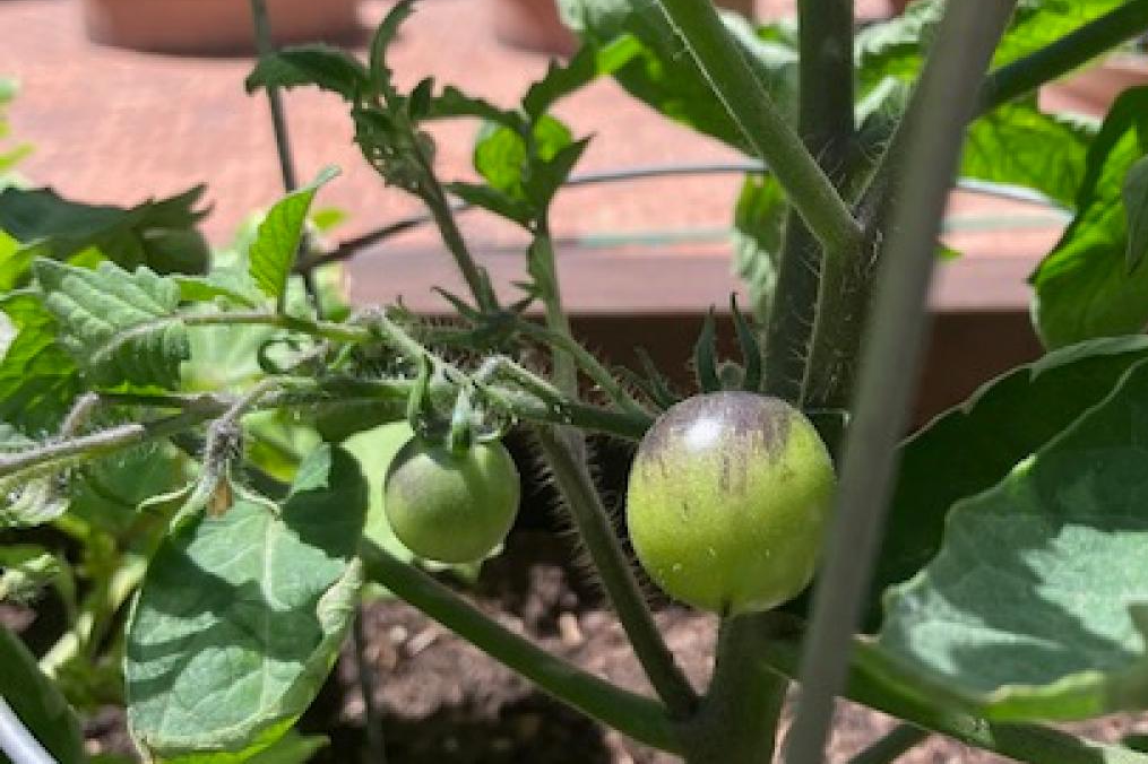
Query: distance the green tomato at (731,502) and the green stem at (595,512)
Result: Just about 106mm.
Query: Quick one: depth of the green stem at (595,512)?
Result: 431mm from the camera.
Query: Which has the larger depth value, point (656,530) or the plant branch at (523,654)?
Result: The plant branch at (523,654) is the more distant one.
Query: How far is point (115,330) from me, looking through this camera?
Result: Depth: 381mm.
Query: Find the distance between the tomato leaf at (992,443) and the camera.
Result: 357mm.
